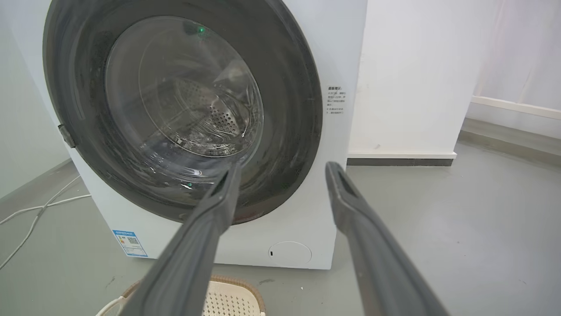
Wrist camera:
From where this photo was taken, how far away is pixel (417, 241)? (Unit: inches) about 26.9 in
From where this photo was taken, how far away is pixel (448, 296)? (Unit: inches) about 21.0 in
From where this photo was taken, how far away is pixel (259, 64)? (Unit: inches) about 12.6 in
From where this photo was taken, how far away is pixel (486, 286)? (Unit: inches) about 21.4 in
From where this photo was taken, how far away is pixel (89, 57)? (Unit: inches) about 14.0 in
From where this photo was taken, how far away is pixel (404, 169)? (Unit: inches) about 41.2 in
